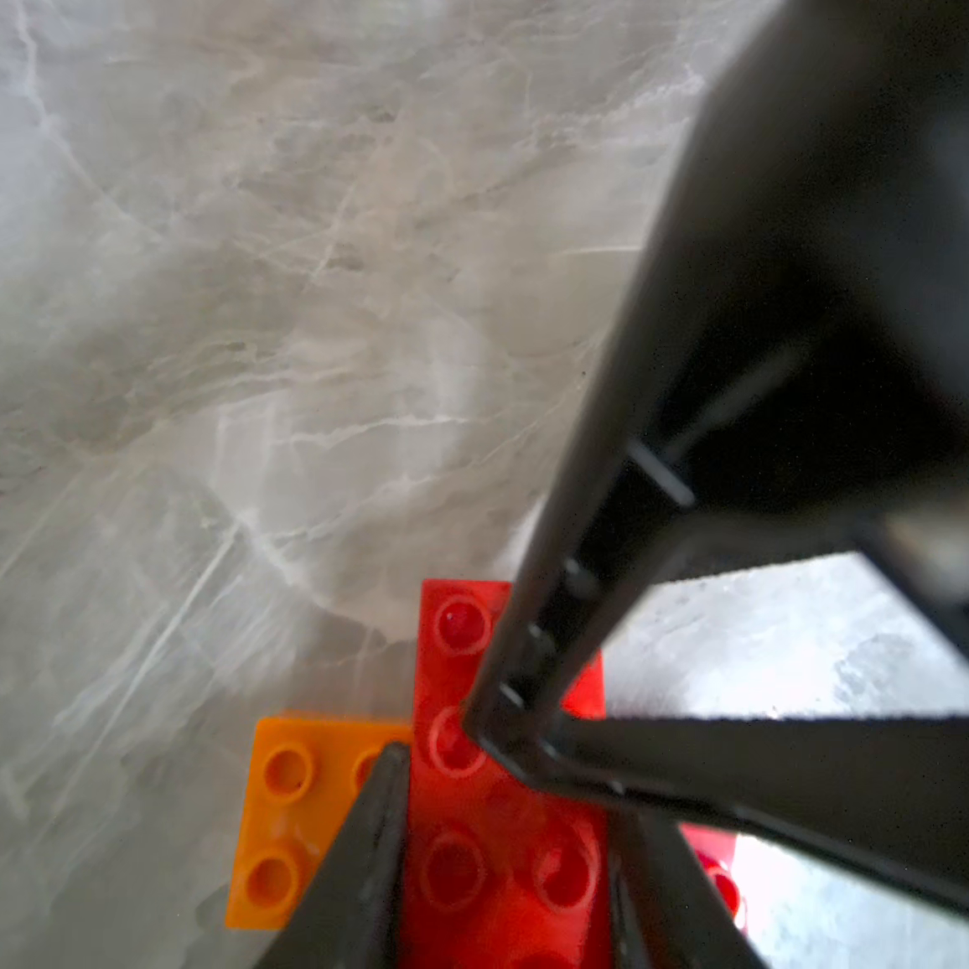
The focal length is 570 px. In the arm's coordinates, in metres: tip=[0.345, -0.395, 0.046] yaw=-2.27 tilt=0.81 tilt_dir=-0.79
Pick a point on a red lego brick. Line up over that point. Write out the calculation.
Red lego brick: pixel (504, 890)
Where the gripper would land: (504, 778)
Gap right in the picture ≈ -0.002 m
Gap up in the picture ≈ -0.012 m
Picture right, in the arm's axes = (cos(yaw), sin(yaw)) = (cos(-2.27), sin(-2.27)) = (-0.644, -0.765)
Picture up, in the arm's axes = (-sin(yaw), cos(yaw)) = (0.765, -0.644)
Move = gap right × picture right + gap up × picture up = -0.002 × (-0.644, -0.765) + (-0.012) × (0.765, -0.644) = (-0.008, 0.009) m
New position = tip + move = (0.345, -0.395) + (-0.008, 0.009) = (0.337, -0.386) m
Distance to move = √((-0.008)² + 0.009²) = 0.012 m
Lined up before the move (within 0.02 m)? 0.012 < 0.02, so yes
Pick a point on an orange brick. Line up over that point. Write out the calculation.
Orange brick: pixel (314, 757)
Where the gripper would land: (504, 778)
Gap right in the picture ≈ -0.034 m
Gap up in the picture ≈ 0.002 m
Picture right, in the arm's axes = (cos(yaw), sin(yaw)) = (cos(-2.27), sin(-2.27)) = (-0.644, -0.765)
Picture up, in the arm's axes = (-sin(yaw), cos(yaw)) = (0.765, -0.644)
Move = gap right × picture right + gap up × picture up = -0.034 × (-0.644, -0.765) + 0.002 × (0.765, -0.644) = (0.023, 0.025) m
New position = tip + move = (0.345, -0.395) + (0.023, 0.025) = (0.368, -0.370) m
Distance to move = √(0.023² + 0.025²) = 0.034 m
Lined up before the move (within 0.02 m)? 0.034 ≥ 0.02, so no
